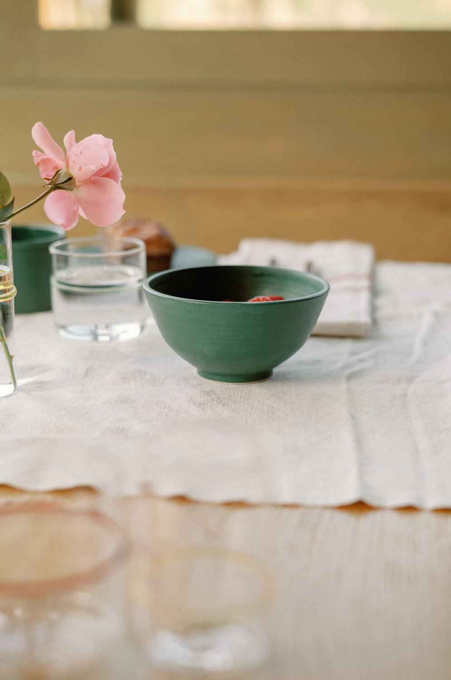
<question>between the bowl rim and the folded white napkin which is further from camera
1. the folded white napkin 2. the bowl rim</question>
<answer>1</answer>
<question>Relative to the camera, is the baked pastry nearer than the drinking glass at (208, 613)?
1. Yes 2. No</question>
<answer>2</answer>
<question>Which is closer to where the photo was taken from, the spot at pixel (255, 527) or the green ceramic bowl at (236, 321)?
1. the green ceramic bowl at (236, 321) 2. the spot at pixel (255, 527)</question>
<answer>2</answer>
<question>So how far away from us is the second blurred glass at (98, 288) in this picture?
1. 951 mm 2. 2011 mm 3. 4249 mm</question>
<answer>1</answer>
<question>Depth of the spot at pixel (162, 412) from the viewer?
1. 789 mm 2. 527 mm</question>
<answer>1</answer>
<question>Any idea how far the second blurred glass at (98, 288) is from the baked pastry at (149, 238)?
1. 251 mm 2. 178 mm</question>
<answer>2</answer>
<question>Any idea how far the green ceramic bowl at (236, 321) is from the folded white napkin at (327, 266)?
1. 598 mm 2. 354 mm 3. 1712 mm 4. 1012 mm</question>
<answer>2</answer>
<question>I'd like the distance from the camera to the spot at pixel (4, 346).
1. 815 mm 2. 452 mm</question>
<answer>1</answer>
